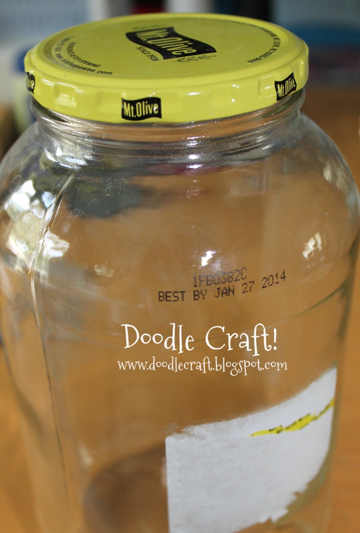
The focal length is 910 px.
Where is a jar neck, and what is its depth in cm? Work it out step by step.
Pixel: (174, 132)
Endpoints: (48, 132), (297, 115)
Size in pixels = √((297 − 48)² + (132 − 115)²) = 250 px
Actual size ≈ 10.2 cm
Depth = focal length × actual size / size in pixels = 910 × 10.2 / 250 = 37.1 cm
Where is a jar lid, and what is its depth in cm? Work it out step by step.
Pixel: (165, 69)
Endpoints: (26, 75), (306, 62)
Size in pixels = √((306 − 26)² + (75 − 62)²) = 280 px
Actual size ≈ 11.1 cm
Depth = focal length × actual size / size in pixels = 910 × 11.1 / 280 = 36.1 cm
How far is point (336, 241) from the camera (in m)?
0.412
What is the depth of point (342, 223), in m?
0.415
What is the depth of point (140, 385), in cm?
41.6
